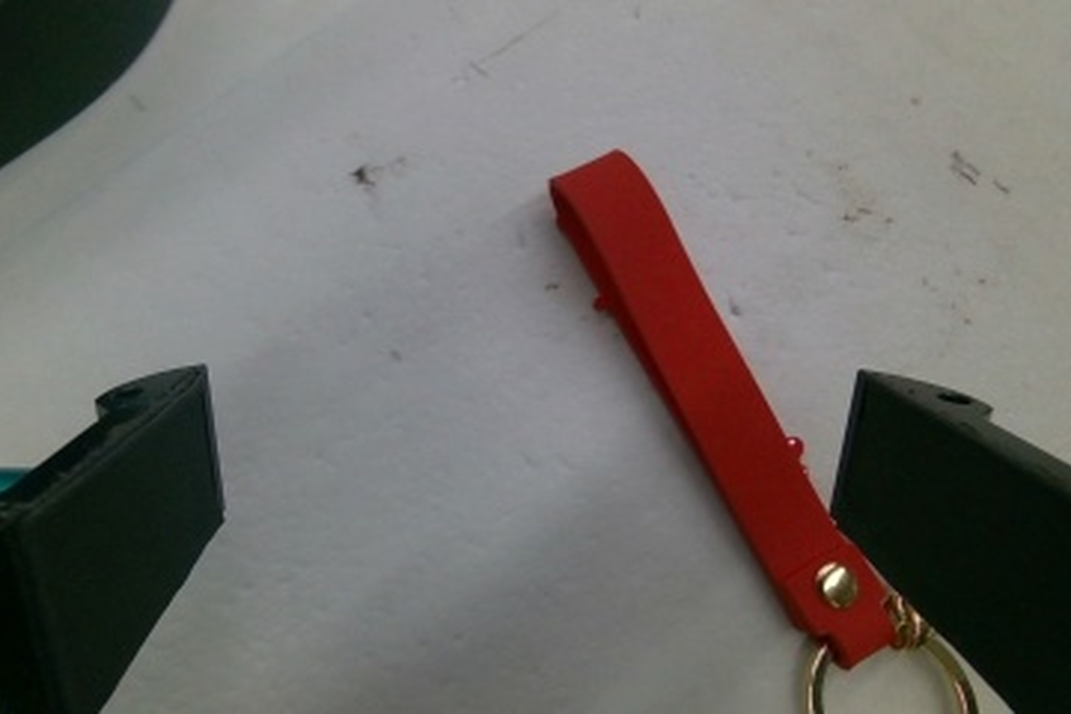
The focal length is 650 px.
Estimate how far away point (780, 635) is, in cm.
12.3
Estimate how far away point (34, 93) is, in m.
0.139
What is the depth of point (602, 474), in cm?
13.1
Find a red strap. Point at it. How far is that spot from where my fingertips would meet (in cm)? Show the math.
Where the fingertips would meet: at (516, 400), depth ≈ 11.4 cm
Red strap: at (697, 376), depth ≈ 12.9 cm
Ahead = object depth − fingertip depth = 12.9 − 11.4 = 1.5 cm
Right of the fingertips ≈ 3.8 cm
Down from the fingertips ≈ -0.4 cm
Total distance = √(ahead² + right² + down²) = √(1.5² + 3.8² + (-0.4)²) = 4.1 cm
